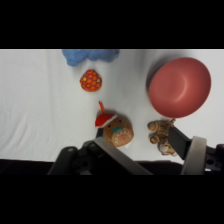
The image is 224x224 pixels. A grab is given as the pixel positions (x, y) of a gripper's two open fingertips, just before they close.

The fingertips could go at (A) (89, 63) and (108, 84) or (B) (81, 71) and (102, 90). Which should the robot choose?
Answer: B

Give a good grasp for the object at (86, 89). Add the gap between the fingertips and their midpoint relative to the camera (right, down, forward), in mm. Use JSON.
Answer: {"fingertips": [[85, 67], [96, 93]], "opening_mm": 86, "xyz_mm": [-65, -101, 376]}

